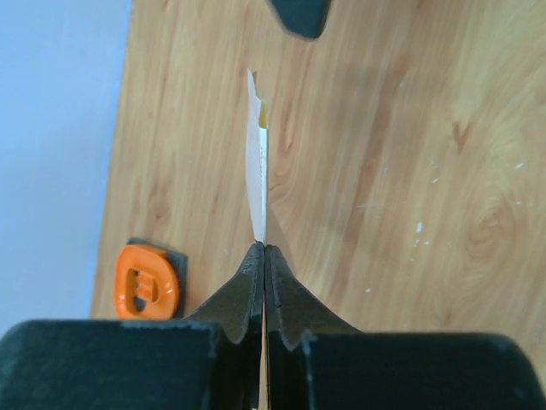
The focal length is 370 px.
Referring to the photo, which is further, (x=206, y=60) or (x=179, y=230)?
(x=179, y=230)

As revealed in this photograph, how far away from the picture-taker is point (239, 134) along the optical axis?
1.345 ft

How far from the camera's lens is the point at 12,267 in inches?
21.15

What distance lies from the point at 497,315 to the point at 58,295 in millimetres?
623

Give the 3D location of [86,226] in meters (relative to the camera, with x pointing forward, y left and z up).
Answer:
(0.603, 0.308, -0.036)

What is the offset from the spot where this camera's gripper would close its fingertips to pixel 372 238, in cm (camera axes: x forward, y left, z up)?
(16.6, -8.8, -1.0)

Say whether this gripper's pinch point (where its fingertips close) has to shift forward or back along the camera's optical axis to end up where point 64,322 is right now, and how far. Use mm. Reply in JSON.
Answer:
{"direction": "back", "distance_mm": 115}

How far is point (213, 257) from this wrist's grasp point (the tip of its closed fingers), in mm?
303

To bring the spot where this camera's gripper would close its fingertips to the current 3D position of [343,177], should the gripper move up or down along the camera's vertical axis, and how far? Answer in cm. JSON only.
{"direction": "up", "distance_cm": 4.4}

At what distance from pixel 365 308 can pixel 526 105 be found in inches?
7.66

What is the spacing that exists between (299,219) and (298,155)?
63 mm

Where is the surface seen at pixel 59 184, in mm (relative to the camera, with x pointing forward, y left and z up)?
(553, 325, 30)

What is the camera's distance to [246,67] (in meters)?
0.404

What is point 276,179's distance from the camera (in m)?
0.380

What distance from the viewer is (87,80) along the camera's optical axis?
54.0cm

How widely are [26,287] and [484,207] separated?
62.2 centimetres

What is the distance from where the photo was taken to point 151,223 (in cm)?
52.1

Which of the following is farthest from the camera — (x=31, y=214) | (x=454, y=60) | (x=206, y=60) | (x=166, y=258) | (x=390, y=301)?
(x=31, y=214)

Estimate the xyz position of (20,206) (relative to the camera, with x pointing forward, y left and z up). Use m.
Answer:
(0.523, 0.364, -0.002)

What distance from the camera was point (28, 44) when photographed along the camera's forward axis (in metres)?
0.474

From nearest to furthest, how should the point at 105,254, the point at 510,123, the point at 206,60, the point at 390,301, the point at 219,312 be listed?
the point at 219,312
the point at 510,123
the point at 390,301
the point at 206,60
the point at 105,254

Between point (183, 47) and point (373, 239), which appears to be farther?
point (183, 47)

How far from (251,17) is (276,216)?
0.714 ft

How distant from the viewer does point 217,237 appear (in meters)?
0.435

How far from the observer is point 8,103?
0.476 m

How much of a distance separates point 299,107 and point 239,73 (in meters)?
0.096

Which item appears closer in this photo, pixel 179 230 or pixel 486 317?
pixel 486 317
